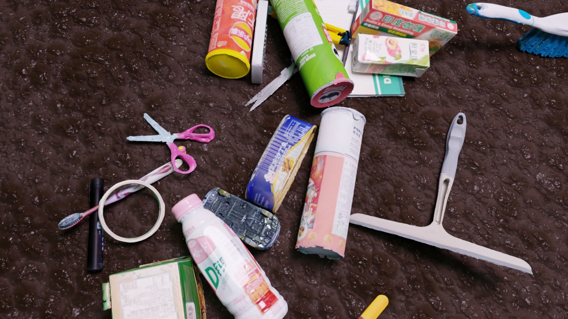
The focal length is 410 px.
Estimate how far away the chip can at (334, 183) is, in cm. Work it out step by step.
Opposite edges: (348, 108), (321, 257)
True size across the view ≈ 22.3 cm
Size in pixels = √((348 - 321)² + (257 - 108)²) = 151 px
Distance = focal length · true size / size in pixels = 410 · 22.3 / 151 = 60.5 cm
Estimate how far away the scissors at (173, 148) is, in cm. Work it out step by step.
Opposite edges: (130, 136), (187, 173)
True size across the view ≈ 10.5 cm
Size in pixels = √((187 - 130)² + (173 - 136)²) = 68 px
Distance = focal length · true size / size in pixels = 410 · 10.5 / 68 = 63.3 cm
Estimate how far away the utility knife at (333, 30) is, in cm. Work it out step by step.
Opposite edges: (267, 10), (350, 39)
True size across the view ≈ 15.4 cm
Size in pixels = √((350 - 267)² + (39 - 10)²) = 88 px
Distance = focal length · true size / size in pixels = 410 · 15.4 / 88 = 71.8 cm
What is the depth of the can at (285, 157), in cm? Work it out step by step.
Opposite edges: (301, 120), (258, 205)
True size across the view ≈ 14.0 cm
Size in pixels = √((301 - 258)² + (205 - 120)²) = 95 px
Distance = focal length · true size / size in pixels = 410 · 14.0 / 95 = 60.4 cm
